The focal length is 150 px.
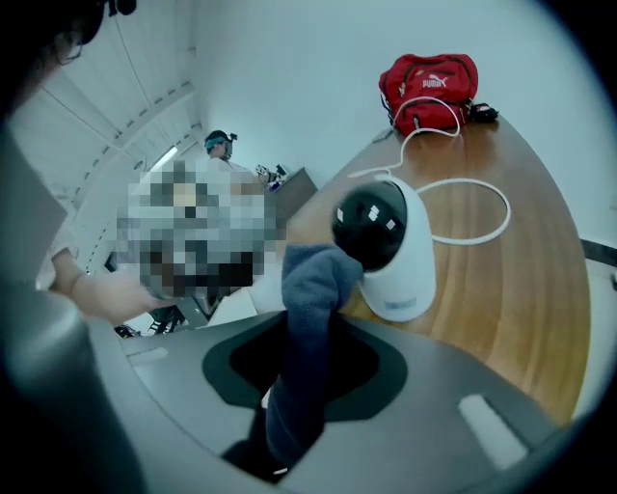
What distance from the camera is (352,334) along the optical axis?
2.79 inches

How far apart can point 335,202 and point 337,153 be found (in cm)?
92.8

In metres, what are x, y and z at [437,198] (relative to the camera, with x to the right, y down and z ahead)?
(0.197, -0.069, 0.176)

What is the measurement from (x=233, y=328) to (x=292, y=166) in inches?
69.77

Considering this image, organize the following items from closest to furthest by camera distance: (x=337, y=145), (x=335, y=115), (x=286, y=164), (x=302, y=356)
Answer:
(x=302, y=356) → (x=335, y=115) → (x=337, y=145) → (x=286, y=164)

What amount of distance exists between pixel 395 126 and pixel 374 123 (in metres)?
0.28

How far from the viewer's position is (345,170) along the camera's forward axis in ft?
1.70

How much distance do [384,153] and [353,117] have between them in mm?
574

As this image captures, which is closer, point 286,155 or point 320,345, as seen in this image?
point 320,345

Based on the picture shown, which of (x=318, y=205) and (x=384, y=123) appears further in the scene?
(x=384, y=123)

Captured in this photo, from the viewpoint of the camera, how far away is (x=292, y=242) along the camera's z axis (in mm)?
357

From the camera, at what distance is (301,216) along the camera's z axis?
1.455 ft

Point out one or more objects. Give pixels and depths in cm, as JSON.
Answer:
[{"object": "cloth", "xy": [307, 317], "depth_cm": 8.6}]

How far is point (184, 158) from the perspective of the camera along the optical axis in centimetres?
259.9

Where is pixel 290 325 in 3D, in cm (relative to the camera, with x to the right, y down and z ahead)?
(-1.2, 5.5, 8.9)

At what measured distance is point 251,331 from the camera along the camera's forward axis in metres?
0.07

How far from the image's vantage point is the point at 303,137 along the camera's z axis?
114.0 cm

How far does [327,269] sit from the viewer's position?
102mm
